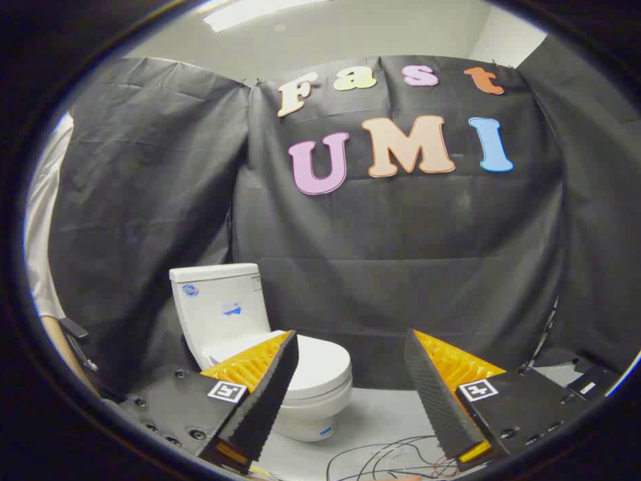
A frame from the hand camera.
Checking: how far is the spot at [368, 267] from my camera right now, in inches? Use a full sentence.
The estimated depth of the spot at [368, 267] from the camera is 33.8 in.
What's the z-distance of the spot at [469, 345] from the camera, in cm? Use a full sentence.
The range from the camera to the spot at [469, 345] is 65.9 cm.
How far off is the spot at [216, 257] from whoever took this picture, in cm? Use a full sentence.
From where the picture was taken, the spot at [216, 257] is about 98.0 cm away.
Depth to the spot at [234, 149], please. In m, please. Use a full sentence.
The estimated depth of the spot at [234, 149] from the camera is 0.994 m.
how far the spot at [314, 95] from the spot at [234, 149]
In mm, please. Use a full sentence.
From the spot at [314, 95] to the spot at [234, 149] it is 506 mm.
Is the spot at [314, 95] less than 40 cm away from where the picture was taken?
No
